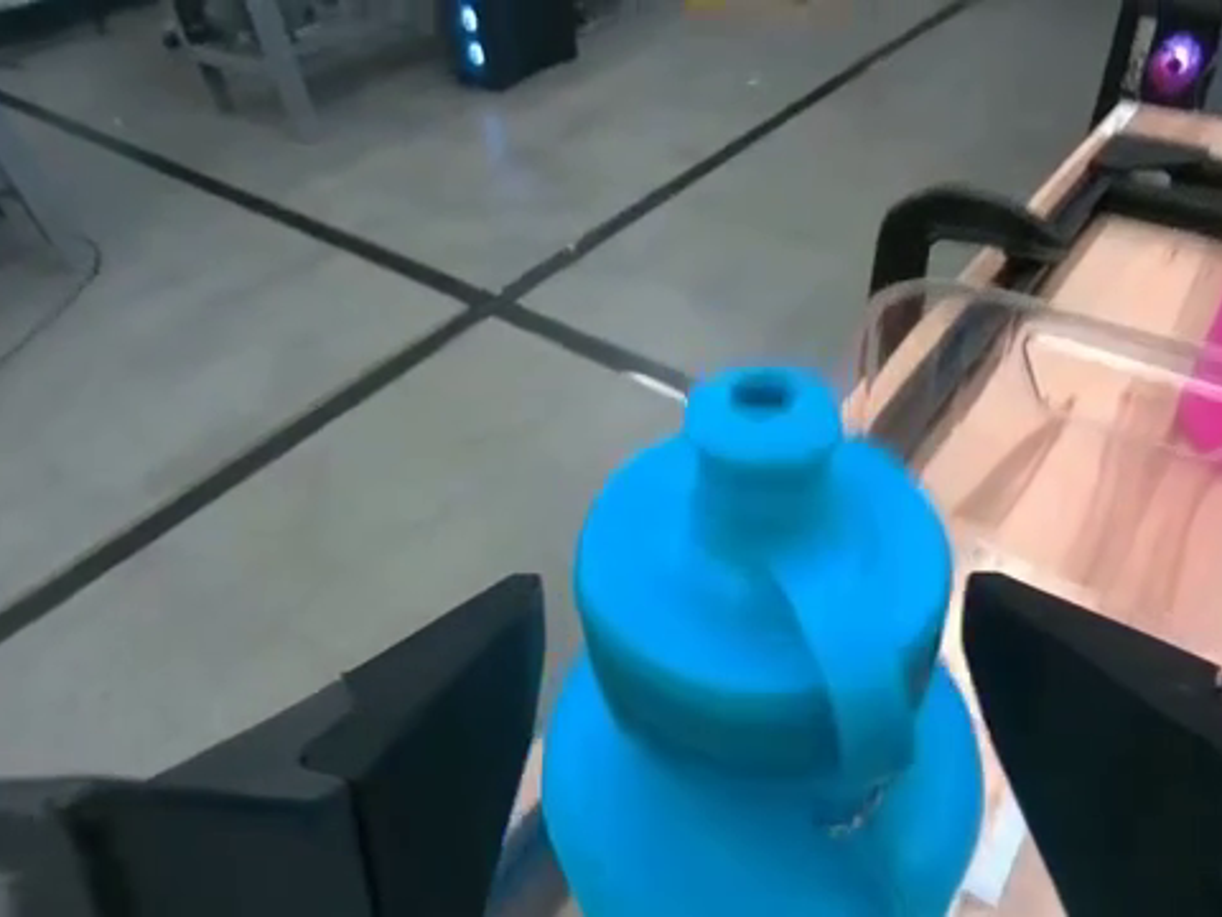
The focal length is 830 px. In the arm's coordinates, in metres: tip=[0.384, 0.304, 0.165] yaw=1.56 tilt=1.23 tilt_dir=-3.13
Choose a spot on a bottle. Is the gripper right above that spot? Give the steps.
Bottle: at (762, 752)
Where the gripper would land: (766, 611)
Gap right in the image ~ -0.003 m
Gap up in the image ~ -0.022 m
Image right, in the arm's axes = (cos(yaw), sin(yaw)) = (cos(1.56), sin(1.56)) = (0.011, 1.000)
Image up, in the arm's axes = (-sin(yaw), cos(yaw)) = (-1.000, 0.011)
Move = gap right * image right + gap up * image up = -0.003 * (0.011, 1.000) + (-0.022) * (-1.000, 0.011) = (0.022, -0.003) m
New position = tip + move = (0.384, 0.304) + (0.022, -0.003) = (0.406, 0.301) m
Distance to move = sqrt(0.022**2 + (-0.003)**2) = 0.022 m
Lined up (within 0.02 m)? 0.022 >= 0.02, so no
